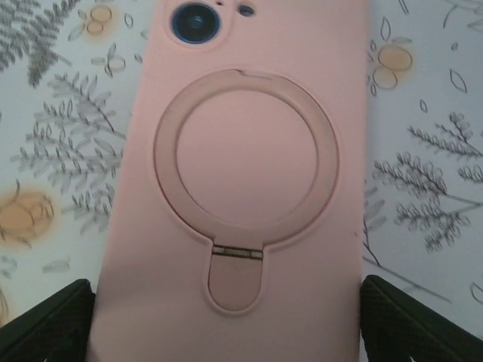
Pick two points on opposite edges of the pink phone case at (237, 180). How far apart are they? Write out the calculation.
Actual span ≈ 7.5 cm
Edges: (119, 177), (363, 185)
Apparent span = √((363 − 119)² + (185 − 177)²) = 244 px
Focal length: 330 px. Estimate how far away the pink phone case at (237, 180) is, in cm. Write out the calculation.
Depth = focal length × actual span ÷ apparent span = 330 × 7.5 ÷ 244 = 10.1 cm
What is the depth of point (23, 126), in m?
0.119
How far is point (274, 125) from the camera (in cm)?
10.3
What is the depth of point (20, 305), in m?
0.104
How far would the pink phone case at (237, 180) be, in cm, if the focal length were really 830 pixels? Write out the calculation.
Depth = focal length × actual span ÷ apparent span = 830 × 7.5 ÷ 244 = 25.5 cm
